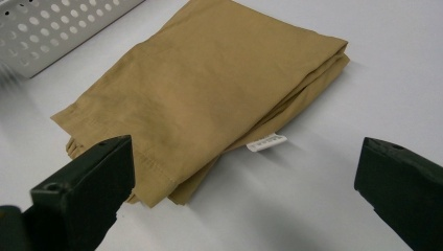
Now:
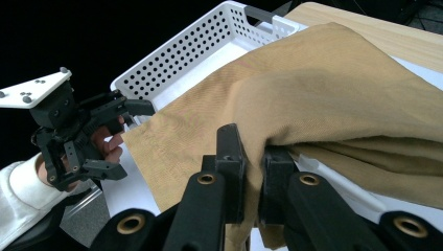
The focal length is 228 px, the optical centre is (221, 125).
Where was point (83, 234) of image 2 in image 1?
out of view
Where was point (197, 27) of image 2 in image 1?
out of view
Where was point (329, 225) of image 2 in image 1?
on the gripper
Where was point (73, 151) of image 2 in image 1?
out of view
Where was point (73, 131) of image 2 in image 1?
out of view
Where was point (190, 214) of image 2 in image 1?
on the gripper
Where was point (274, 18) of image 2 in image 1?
out of view
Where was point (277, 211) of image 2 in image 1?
on the gripper
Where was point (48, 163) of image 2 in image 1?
out of view
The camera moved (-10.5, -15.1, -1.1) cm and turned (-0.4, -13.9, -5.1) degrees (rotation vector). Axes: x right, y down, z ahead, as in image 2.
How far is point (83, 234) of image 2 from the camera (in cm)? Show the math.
Match in image 1: out of view, so can't triangulate
Estimated depth ≈ 120.8 cm
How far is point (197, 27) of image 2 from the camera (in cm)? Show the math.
Match in image 1: out of view, so can't triangulate
Estimated depth ≈ 46.7 cm
